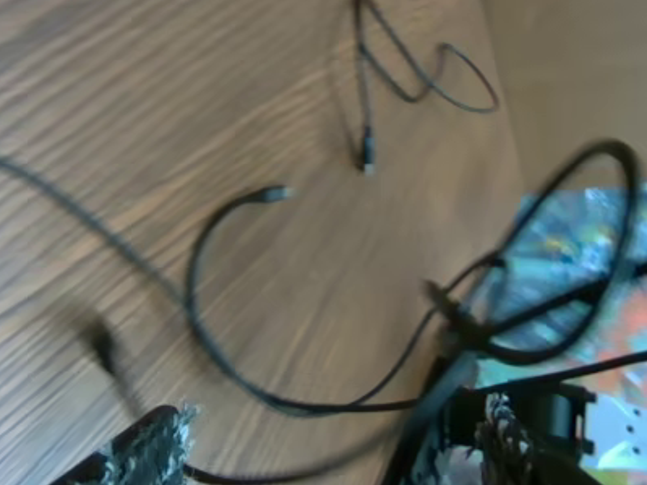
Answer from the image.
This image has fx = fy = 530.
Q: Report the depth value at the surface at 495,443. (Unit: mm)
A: 88 mm
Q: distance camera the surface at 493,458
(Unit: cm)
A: 9 cm
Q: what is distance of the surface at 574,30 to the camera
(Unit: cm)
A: 79 cm
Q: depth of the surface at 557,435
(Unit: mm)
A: 469 mm
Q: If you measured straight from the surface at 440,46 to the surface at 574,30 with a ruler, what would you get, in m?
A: 0.26 m
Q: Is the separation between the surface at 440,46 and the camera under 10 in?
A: No
